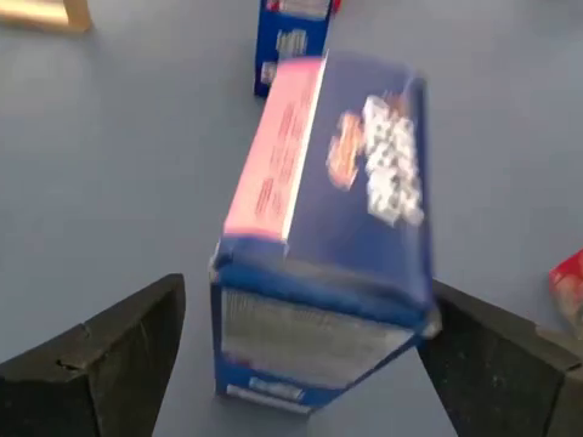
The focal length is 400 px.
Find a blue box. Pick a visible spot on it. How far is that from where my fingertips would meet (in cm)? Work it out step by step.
Where the fingertips would meet: at (297, 291), depth ≈ 11.0 cm
Blue box: at (294, 22), depth ≈ 22.7 cm
Ahead = object depth − fingertip depth = 22.7 − 11.0 = 11.7 cm
Right of the fingertips ≈ 0.9 cm
Down from the fingertips ≈ -13.5 cm
Distance = √(ahead² + right² + down²) = √(11.7² + 0.9² + (-13.5)²) = 17.9 cm
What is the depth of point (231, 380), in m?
0.14
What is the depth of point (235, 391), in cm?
15.6
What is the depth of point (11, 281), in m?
0.19
